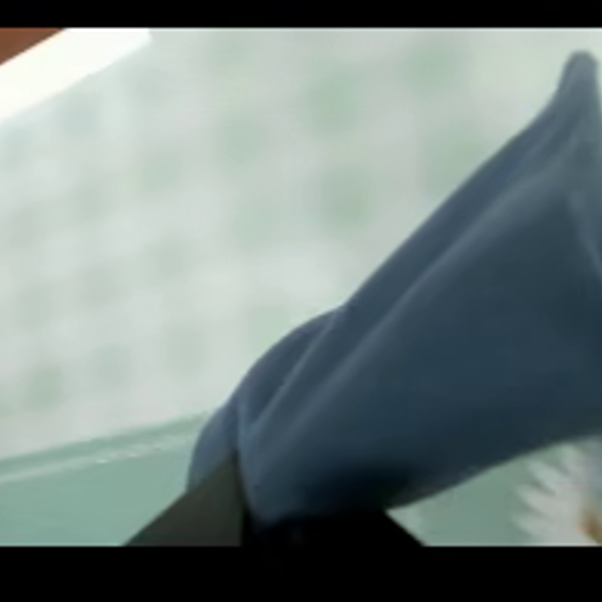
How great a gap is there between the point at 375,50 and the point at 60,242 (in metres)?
0.329

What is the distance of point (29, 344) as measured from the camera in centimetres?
66.6

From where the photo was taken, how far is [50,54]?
2.168ft

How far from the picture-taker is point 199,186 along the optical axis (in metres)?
0.592

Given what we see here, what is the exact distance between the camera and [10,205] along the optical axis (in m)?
0.674

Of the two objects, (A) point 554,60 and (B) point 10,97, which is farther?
(B) point 10,97

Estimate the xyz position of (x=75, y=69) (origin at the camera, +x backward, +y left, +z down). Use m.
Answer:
(-0.648, 0.207, -0.213)

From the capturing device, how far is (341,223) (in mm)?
542

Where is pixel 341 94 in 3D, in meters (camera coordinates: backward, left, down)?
(-0.544, -0.030, -0.157)

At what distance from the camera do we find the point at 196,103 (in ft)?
1.951

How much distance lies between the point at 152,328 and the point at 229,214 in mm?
123

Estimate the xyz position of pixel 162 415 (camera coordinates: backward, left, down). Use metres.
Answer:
(-0.607, 0.121, 0.099)

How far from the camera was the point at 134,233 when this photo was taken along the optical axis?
618mm

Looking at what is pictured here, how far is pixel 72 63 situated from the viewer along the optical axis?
0.650 m

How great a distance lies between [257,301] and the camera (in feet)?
1.870

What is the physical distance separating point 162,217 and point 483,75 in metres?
0.279

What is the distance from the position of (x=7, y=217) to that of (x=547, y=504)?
537 mm

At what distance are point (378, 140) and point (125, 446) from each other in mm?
342

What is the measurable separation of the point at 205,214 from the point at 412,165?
17.6 centimetres

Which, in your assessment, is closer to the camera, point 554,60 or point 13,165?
point 554,60
